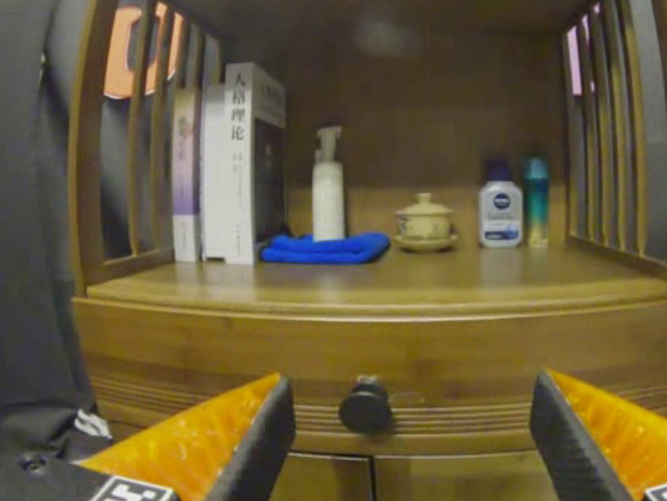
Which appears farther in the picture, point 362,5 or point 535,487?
point 362,5

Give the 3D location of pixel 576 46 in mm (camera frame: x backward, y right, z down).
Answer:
(-544, 335, -327)

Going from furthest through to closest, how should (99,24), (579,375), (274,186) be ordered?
1. (274,186)
2. (99,24)
3. (579,375)

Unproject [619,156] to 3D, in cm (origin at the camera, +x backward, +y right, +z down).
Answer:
(-43.3, 30.4, -11.0)

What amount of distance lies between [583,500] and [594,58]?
57.7 centimetres

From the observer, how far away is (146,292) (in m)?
0.406

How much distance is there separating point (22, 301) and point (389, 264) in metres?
1.050

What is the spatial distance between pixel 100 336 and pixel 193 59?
0.435 meters

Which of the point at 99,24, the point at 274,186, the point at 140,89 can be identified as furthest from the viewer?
the point at 274,186

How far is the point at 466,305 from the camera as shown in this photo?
0.358 meters

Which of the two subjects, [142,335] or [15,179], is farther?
[15,179]

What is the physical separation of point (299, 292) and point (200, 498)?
0.339m

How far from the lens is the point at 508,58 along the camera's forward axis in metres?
0.622

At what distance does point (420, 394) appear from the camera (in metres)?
0.352

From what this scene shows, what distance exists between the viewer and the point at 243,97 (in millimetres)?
534

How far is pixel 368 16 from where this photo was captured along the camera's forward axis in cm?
57.6

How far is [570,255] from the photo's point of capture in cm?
53.3

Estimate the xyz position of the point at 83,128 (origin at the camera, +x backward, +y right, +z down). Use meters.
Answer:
(-0.379, -0.236, -0.117)

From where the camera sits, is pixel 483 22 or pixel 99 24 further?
pixel 483 22

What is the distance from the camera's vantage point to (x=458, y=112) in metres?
0.651

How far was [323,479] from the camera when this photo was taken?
37.1cm

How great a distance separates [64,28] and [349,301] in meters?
1.281

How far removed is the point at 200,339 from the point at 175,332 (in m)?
0.024
